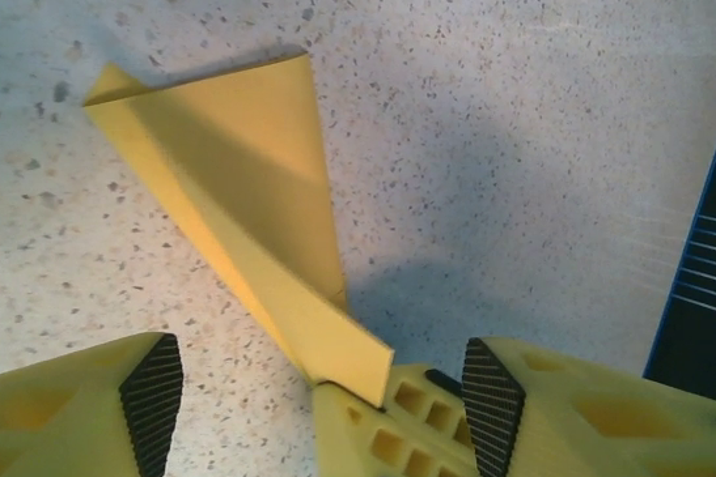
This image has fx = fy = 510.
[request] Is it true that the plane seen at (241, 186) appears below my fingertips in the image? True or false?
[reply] False.
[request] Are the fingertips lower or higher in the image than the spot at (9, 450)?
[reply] In the image, the fingertips appear higher than the spot at (9, 450).
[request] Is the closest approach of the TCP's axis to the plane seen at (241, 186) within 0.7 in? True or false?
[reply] False
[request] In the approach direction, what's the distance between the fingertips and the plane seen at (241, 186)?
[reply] 3.2 in more.
